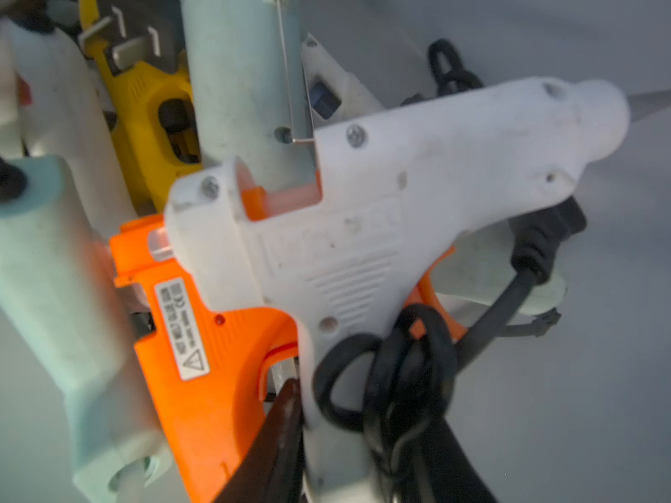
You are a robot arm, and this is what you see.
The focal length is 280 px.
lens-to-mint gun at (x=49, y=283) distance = 81 mm
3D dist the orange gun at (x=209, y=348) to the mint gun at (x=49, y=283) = 46 mm
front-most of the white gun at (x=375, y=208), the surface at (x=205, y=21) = the white gun at (x=375, y=208)
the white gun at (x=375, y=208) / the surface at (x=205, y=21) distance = 82 mm
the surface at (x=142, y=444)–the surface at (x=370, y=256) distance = 93 mm
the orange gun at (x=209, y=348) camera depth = 88 mm
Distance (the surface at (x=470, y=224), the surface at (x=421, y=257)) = 16 mm
